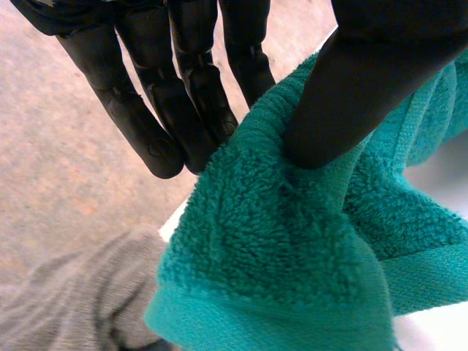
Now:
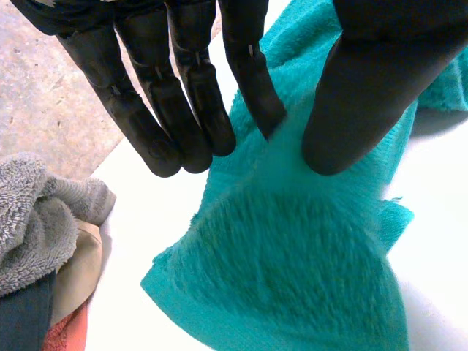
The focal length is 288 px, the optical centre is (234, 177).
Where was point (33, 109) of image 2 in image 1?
[122, 171]
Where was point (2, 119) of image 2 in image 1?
[100, 181]
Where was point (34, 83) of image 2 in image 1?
[125, 150]
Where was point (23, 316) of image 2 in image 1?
out of view
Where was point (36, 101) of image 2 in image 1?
[125, 164]
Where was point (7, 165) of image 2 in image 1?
[142, 239]
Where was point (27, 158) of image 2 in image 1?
[152, 231]
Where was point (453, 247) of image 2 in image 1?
out of view
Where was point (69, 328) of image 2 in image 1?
out of view
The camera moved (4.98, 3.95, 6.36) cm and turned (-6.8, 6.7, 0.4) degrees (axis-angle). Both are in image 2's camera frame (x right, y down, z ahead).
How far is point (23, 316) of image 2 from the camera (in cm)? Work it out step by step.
Match in image 1: out of view, so can't triangulate
Estimated depth ≈ 19.8 cm
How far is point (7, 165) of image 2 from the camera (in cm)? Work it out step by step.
Match in image 1: (142, 239)
Lens distortion: small
With the camera's turn undone = (142, 239) rotated by (6.8, -6.7, -0.4) degrees = (106, 207)
Parallax in x = 106 - 7 = 99 px
Pixels from centre = 106 - 234 = -128 px
Depth = (focal length · move right - pixels from centre · move ahead) / parallax = (288 · 4.98 - (-128) · 6.36) / 99 = (1434.24 - (-814.08)) / 99 = 2248.32 / 99 = 22.7 cm
